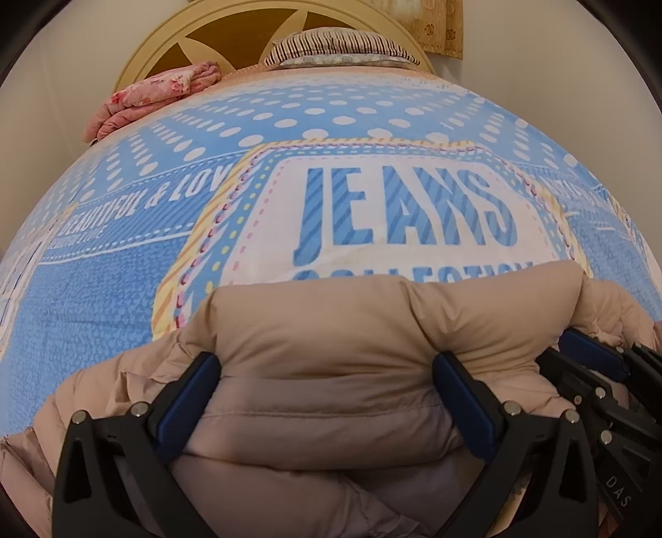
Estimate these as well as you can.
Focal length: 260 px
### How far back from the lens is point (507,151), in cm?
24.8 centimetres.

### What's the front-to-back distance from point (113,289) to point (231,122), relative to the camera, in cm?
17.0 centimetres.

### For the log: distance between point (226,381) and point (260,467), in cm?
3.7 centimetres.

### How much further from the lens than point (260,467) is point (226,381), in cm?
2.1 centimetres.

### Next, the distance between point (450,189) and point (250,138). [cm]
22.9 centimetres.

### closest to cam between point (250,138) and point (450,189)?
Point (450,189).

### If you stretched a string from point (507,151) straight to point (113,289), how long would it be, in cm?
46.4 centimetres.

